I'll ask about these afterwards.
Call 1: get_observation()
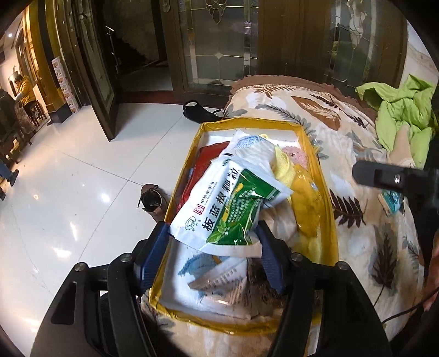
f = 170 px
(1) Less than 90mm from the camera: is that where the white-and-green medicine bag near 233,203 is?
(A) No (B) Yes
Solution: A
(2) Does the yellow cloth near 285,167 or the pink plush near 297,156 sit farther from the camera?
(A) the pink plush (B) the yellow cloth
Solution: A
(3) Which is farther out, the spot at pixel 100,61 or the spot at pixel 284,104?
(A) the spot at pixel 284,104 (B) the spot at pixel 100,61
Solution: B
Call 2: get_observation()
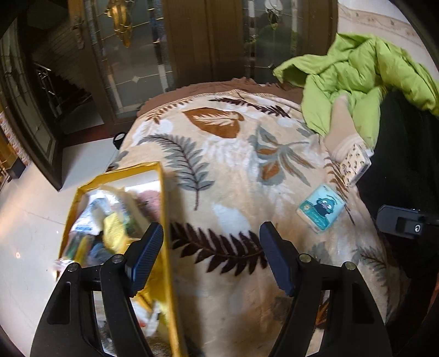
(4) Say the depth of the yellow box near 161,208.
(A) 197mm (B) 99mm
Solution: A
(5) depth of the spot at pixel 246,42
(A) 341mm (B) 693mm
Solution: B
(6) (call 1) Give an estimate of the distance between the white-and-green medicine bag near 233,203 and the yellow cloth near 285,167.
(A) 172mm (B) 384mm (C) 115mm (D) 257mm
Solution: C
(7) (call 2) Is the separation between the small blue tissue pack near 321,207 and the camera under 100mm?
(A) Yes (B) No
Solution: B
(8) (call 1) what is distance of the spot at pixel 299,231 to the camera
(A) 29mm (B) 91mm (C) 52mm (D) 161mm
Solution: D
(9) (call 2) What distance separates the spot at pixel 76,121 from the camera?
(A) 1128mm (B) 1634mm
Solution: B
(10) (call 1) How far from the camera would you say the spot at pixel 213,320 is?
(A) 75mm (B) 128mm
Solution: B
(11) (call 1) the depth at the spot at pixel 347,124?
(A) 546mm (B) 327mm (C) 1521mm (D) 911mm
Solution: B
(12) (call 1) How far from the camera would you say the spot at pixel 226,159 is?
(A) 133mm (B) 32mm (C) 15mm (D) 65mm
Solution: A
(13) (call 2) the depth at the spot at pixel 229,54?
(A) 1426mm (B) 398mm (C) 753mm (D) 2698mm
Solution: C
